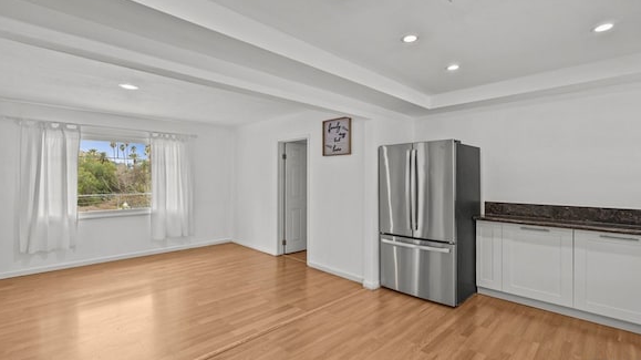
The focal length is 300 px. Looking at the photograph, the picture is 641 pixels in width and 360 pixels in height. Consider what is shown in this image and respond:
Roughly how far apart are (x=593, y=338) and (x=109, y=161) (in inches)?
264

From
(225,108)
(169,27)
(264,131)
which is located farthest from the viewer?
(264,131)

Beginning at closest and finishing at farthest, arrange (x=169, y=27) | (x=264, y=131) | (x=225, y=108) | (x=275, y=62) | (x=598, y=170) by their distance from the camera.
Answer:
(x=169, y=27), (x=275, y=62), (x=598, y=170), (x=225, y=108), (x=264, y=131)

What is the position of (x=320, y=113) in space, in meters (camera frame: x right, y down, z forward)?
(0.01, -1.01, 4.60)

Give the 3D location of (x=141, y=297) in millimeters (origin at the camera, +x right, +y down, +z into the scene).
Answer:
(-2063, 1352, 3602)

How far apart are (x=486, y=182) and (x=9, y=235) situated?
6.46 meters

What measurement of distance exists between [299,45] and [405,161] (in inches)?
73.3

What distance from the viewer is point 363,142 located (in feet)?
13.1

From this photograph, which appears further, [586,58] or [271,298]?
[271,298]

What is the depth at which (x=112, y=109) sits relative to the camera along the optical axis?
478 centimetres

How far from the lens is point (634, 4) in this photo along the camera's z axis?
6.04 feet

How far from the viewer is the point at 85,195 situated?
16.4 feet

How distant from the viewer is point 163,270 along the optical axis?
462 cm

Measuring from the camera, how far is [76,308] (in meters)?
3.32

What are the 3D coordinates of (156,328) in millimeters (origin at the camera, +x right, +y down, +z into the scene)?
(-1496, 1357, 2857)

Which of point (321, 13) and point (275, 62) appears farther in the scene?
point (275, 62)

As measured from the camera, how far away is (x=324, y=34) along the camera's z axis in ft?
7.53

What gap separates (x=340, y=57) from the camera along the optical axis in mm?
2707

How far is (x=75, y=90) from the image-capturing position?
379 centimetres

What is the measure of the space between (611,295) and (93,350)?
4.46m

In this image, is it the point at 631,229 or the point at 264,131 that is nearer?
the point at 631,229

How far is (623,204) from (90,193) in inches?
277

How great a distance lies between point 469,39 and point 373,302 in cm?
275
